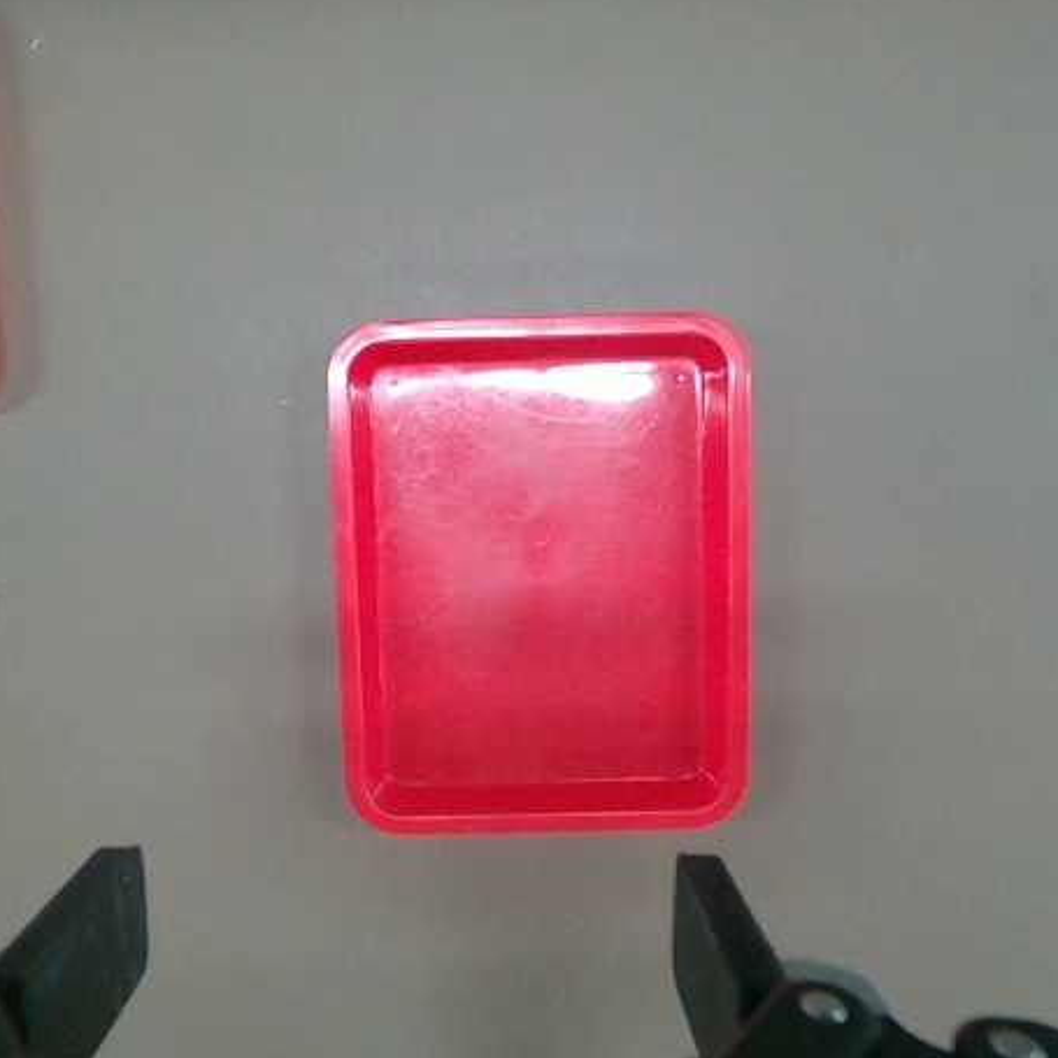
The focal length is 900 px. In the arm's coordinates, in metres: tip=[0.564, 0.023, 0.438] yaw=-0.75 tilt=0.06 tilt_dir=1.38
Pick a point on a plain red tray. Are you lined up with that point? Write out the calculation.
Plain red tray: at (542, 568)
Going straight down, the gripper lands at: (475, 590)
Offset right in the image ≈ 0.045 m
Offset up in the image ≈ 0.015 m
Image right, in the arm's axes = (cos(yaw), sin(yaw)) = (cos(-0.75), sin(-0.75)) = (0.732, -0.682)
Image up, in the arm's axes = (-sin(yaw), cos(yaw)) = (0.682, 0.732)
Move = offset right · image right + offset up · image up = 0.045 · (0.732, -0.682) + 0.015 · (0.682, 0.732) = (0.043, -0.020) m
Target = tip + move = (0.564, 0.023) + (0.043, -0.020) = (0.607, 0.003) m
Length of the move = √(0.043² + (-0.020)²) = 0.047 m
Lined up (within 0.02 m)? 0.047 ≥ 0.02, so no
